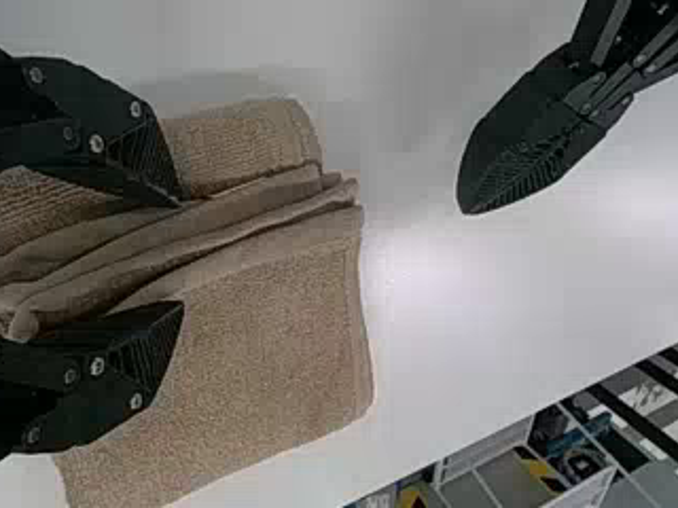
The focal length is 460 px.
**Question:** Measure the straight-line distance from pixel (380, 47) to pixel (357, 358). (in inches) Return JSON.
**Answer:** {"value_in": 7.0}

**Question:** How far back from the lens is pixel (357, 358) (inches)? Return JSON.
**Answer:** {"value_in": 10.8}

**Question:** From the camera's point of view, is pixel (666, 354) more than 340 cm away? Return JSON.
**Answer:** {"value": false}

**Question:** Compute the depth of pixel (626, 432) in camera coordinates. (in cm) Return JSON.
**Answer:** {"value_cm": 248.6}

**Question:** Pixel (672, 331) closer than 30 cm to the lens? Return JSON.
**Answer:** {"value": false}

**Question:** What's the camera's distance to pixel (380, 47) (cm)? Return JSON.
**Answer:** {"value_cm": 25.2}

